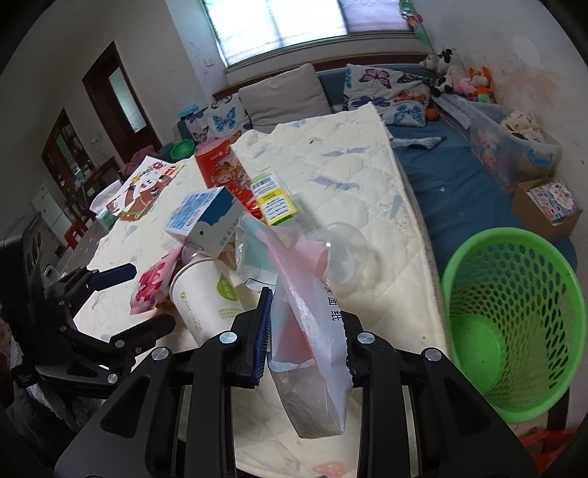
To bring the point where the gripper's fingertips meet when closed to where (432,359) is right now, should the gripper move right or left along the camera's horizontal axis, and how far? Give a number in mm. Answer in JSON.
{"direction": "right", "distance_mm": 47}

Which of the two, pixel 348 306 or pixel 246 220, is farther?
pixel 348 306

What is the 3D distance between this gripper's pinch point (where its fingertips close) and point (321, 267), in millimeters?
23

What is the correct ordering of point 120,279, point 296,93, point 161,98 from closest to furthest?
point 120,279 < point 296,93 < point 161,98

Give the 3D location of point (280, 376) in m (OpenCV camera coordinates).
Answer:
(-0.007, 0.061, 0.086)

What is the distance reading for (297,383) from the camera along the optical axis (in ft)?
0.268

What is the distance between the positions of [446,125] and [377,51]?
1.196 m

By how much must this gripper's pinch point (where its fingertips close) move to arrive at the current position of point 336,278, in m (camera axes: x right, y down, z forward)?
(0.041, 0.006, 0.100)

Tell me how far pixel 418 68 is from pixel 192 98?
191.3 centimetres

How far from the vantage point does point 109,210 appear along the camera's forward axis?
0.515 m

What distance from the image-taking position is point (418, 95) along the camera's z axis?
1.098m

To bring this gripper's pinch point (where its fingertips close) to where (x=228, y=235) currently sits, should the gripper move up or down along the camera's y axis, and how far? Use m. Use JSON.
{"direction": "up", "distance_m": 0.039}

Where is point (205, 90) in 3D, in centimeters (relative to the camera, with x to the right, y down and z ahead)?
(-83.2, -135.9, 166.3)

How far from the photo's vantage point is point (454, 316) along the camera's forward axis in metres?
0.360

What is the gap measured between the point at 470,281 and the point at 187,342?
0.419 m

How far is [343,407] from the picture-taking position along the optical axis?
0.228 feet

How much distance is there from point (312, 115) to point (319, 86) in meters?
0.227

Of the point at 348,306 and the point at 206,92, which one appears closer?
the point at 348,306

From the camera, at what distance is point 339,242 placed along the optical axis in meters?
0.258

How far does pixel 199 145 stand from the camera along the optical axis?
1.670 m

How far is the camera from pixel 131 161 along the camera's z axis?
1.511 metres

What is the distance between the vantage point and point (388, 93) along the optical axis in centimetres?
115.2

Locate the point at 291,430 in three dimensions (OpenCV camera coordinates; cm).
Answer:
(-0.4, 15.9, 13.6)

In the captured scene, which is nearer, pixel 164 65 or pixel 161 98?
pixel 164 65

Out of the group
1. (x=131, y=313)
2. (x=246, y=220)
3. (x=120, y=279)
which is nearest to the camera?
(x=246, y=220)

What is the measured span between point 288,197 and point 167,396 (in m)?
0.234
